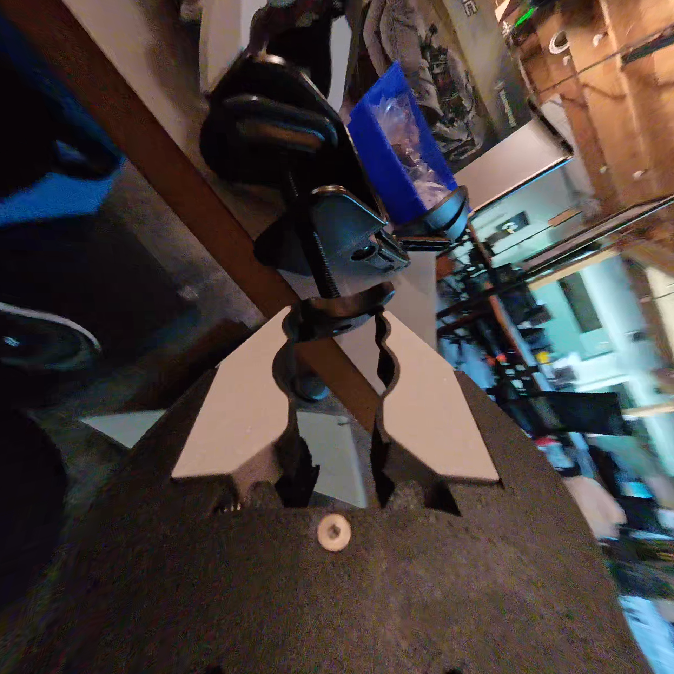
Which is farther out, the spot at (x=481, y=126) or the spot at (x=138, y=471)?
The spot at (x=481, y=126)

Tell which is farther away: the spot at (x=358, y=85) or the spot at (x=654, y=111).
The spot at (x=654, y=111)

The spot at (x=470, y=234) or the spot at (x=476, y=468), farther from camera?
The spot at (x=470, y=234)

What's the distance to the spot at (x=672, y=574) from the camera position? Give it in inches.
~37.2 in

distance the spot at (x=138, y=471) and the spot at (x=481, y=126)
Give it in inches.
~30.2 in

